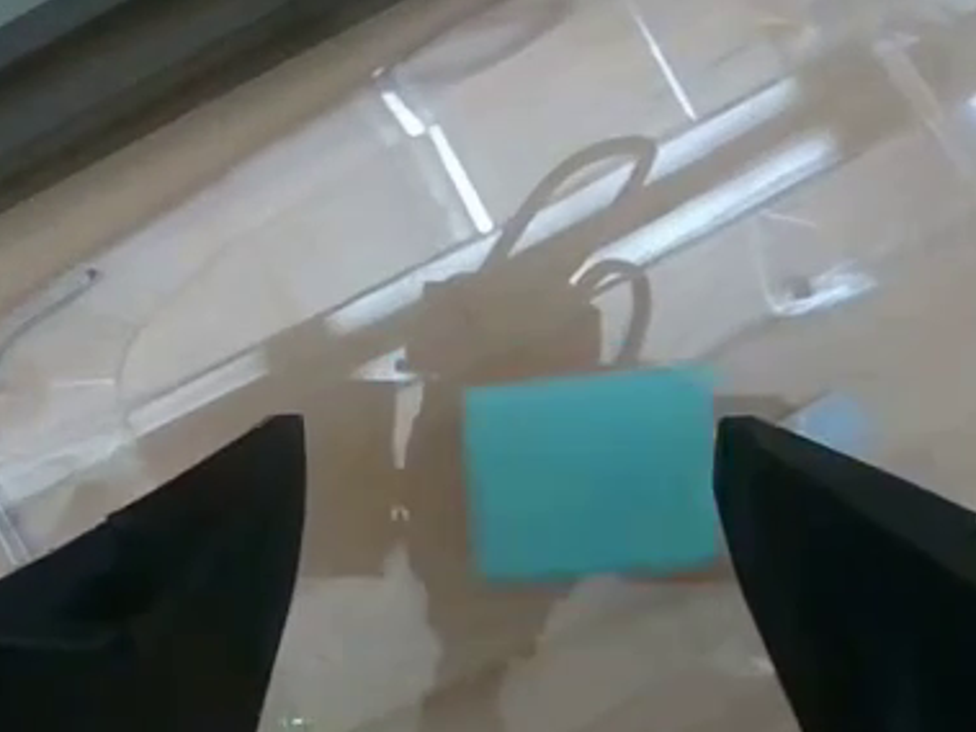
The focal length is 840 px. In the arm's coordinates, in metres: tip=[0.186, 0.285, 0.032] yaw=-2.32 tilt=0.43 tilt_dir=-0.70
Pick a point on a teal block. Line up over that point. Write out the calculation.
Teal block: at (588, 444)
Spot straight below the gripper: (501, 458)
Gap right in the picture ~ 0.014 m
Gap up in the picture ~ 0.002 m
Picture right, in the arm's axes = (cos(yaw), sin(yaw)) = (cos(-2.32), sin(-2.32)) = (-0.681, -0.732)
Picture up, in the arm's axes = (-sin(yaw), cos(yaw)) = (0.732, -0.681)
Move = gap right * picture right + gap up * picture up = 0.014 * (-0.681, -0.732) + 0.002 * (0.732, -0.681) = (-0.008, -0.012) m
Target = tip + move = (0.186, 0.285) + (-0.008, -0.012) = (0.178, 0.273) m
Length of the move = sqrt((-0.008)**2 + (-0.012)**2) = 0.014 m
Lined up to begin with (within 0.02 m)? 0.014 < 0.02, so yes
